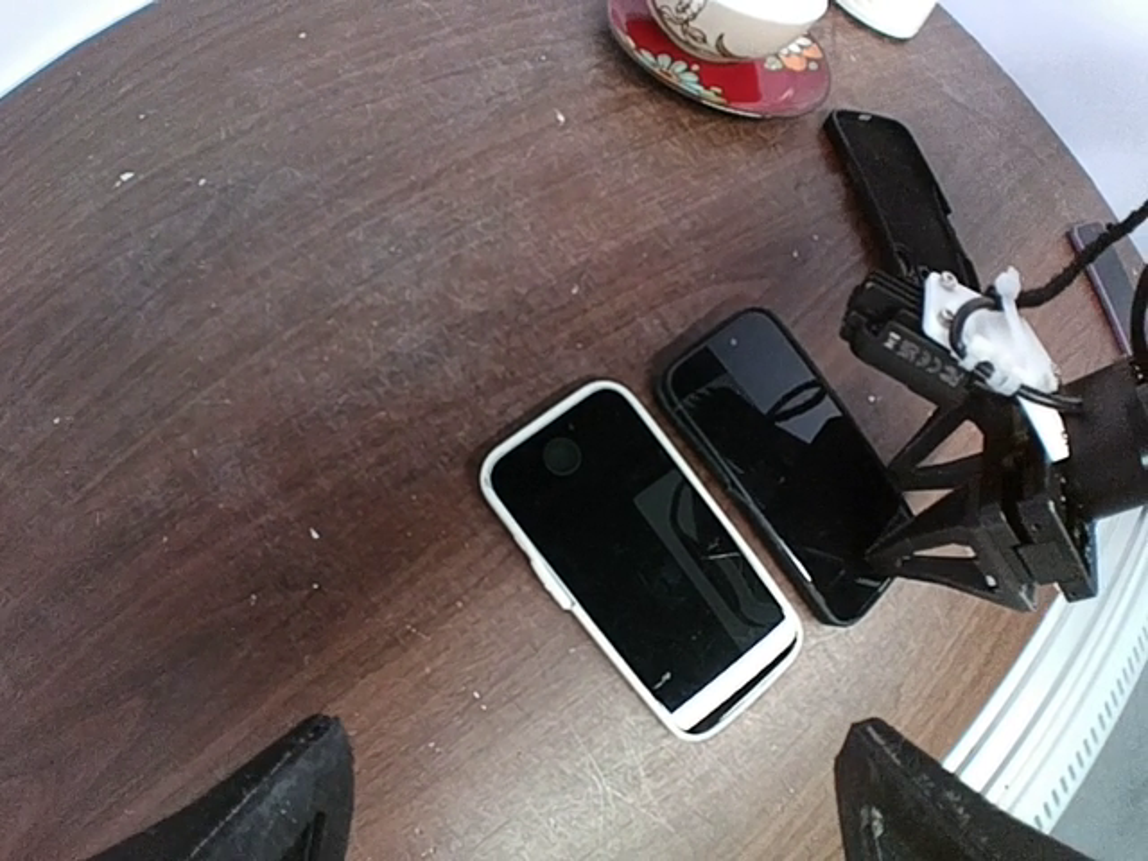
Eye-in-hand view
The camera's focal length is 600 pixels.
Can I get the width of the white-rimmed phone near (623, 537) in inches? Roughly is fine. Answer: 3 in
What's the range from the camera to the black phone case near (906, 207) in inches? Roughly is fine. Answer: 13 in
What's the camera's distance to the red floral saucer near (782, 85) in inches? Roughly is fine. Answer: 13 in
how far away is the white-rimmed phone near (623, 537) from the camera in this shot
Report lengths in inches. Roughly is fine. Answer: 10 in
